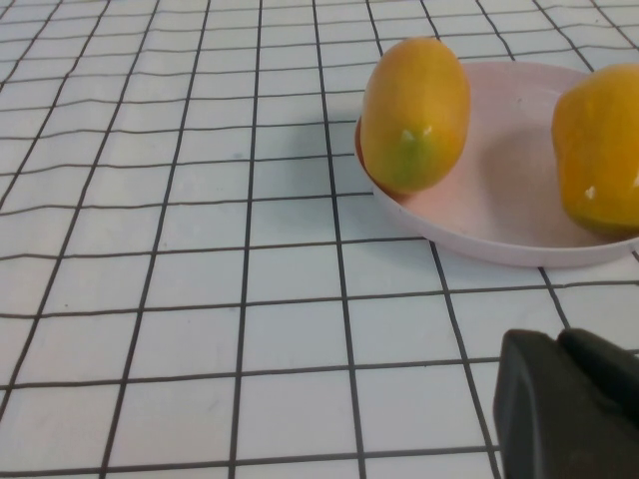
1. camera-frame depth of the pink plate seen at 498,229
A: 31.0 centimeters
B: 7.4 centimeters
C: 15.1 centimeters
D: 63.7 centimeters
A: 31.0 centimeters
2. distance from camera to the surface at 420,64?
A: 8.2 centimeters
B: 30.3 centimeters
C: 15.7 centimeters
B: 30.3 centimeters
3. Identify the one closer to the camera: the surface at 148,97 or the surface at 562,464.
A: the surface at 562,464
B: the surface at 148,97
A: the surface at 562,464
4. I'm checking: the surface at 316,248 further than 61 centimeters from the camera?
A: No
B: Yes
A: No
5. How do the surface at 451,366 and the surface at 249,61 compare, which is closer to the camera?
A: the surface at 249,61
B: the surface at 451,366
B: the surface at 451,366
